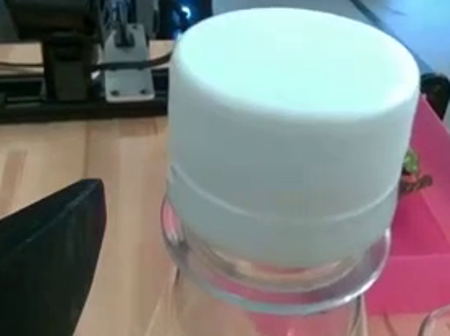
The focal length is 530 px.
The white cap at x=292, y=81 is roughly 0.026 m across.
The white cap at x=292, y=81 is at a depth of 0.054 m.
